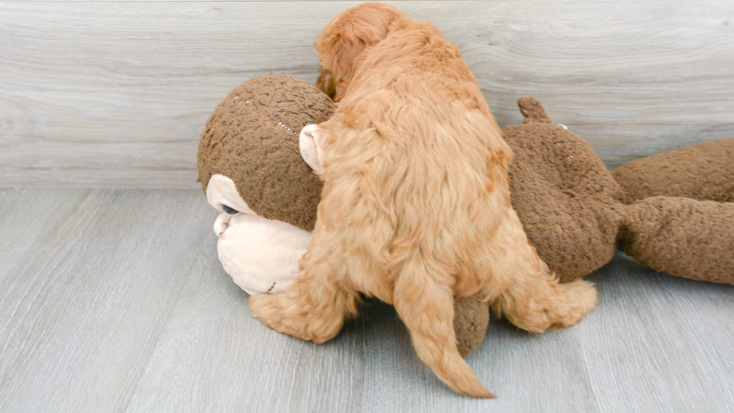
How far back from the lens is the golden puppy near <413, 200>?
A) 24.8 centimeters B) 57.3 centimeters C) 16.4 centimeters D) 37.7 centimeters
B) 57.3 centimeters
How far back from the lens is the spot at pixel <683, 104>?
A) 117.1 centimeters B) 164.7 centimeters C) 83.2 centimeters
C) 83.2 centimeters
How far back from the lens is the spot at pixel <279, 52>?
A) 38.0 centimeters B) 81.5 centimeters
B) 81.5 centimeters
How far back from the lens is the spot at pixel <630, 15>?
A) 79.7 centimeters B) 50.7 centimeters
A) 79.7 centimeters
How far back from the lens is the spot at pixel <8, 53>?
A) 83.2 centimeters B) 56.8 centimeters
A) 83.2 centimeters
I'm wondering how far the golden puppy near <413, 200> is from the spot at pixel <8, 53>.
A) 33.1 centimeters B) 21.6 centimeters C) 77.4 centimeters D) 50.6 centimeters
D) 50.6 centimeters
